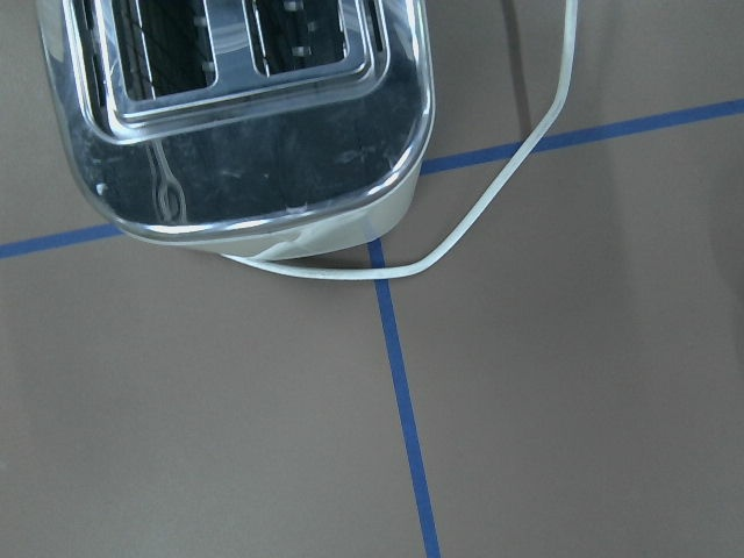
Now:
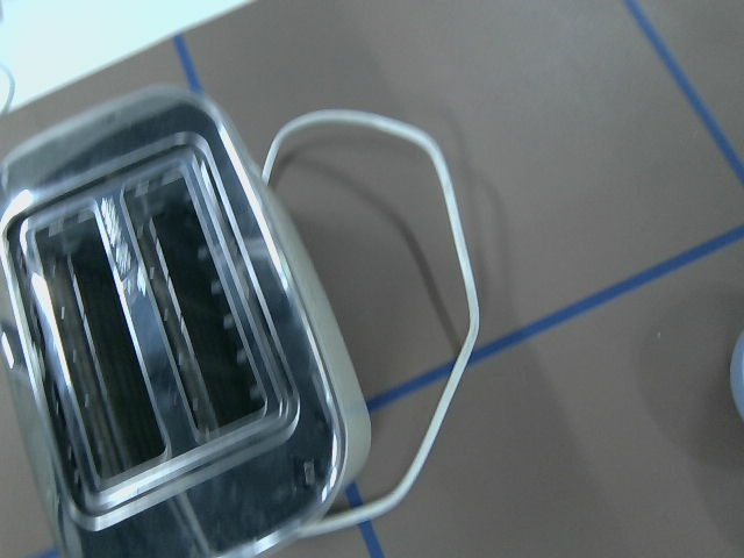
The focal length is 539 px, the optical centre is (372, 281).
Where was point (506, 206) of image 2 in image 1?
out of view
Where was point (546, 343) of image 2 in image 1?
[627, 148]
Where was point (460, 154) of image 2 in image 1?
out of view
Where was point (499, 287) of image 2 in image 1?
[593, 75]
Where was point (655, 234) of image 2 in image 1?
out of view
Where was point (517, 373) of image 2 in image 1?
[586, 172]
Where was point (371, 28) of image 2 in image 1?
out of view
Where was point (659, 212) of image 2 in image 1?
out of view
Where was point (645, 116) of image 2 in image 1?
out of view
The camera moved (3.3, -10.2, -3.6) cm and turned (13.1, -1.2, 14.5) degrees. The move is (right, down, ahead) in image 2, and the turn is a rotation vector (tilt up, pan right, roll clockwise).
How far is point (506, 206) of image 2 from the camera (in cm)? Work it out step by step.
Same point in image 1: out of view, so can't triangulate
Estimated depth ~ 47.9 cm
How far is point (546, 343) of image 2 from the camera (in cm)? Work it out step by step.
Same point in image 1: (627, 148)
Lens distortion: small
With the camera's turn undone = (627, 148) rotated by (-13.1, 1.2, -14.5) degrees = (605, 213)
Shift in y = 213 - 343 = -130 px
Pixels from centre = 213 - 281 = -68 px
Depth = (focal length * move down - pixels from centre * move ahead) / shift = (539 * (-10.2) - (-68) * (-3.6)) / (-130) = (-5497.8 - 244.8) / (-130) = -5742.6 / (-130) = 44.2 cm
